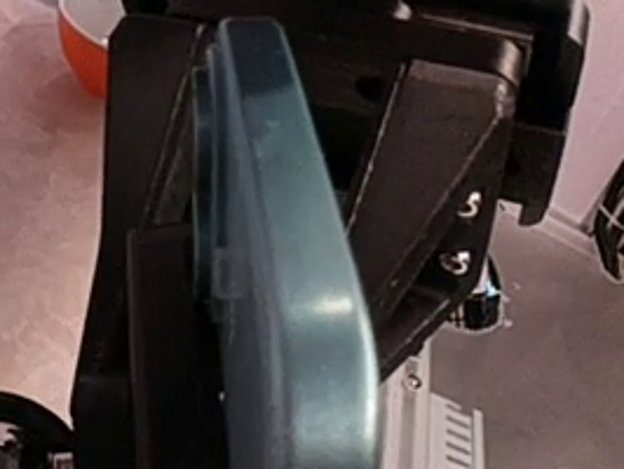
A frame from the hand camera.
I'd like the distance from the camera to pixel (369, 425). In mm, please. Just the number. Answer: 67
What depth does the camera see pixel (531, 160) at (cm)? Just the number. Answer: 16.7
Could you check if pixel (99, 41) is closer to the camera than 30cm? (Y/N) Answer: N
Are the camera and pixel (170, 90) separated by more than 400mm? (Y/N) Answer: N
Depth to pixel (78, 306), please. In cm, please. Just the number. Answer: 42.4
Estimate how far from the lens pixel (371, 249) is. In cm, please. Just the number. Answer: 13.4
